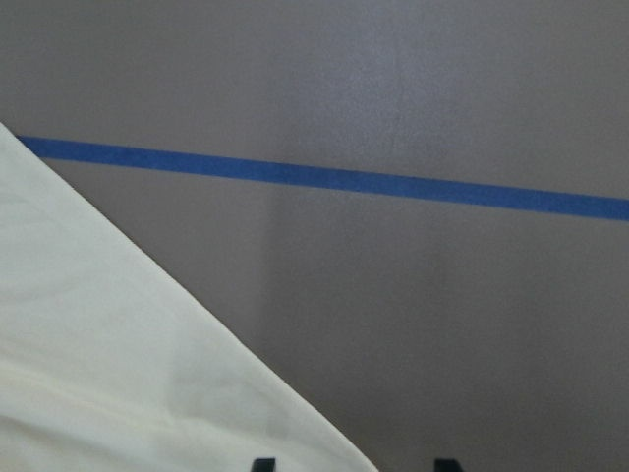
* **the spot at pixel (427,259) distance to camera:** 19.4 centimeters
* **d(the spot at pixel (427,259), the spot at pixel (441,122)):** 6.6 centimeters
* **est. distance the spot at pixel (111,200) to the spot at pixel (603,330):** 21.8 centimeters
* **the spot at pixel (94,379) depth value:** 18.5 centimeters
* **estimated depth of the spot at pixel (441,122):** 21.1 centimeters
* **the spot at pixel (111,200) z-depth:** 20.9 centimeters
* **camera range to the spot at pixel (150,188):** 20.9 centimeters
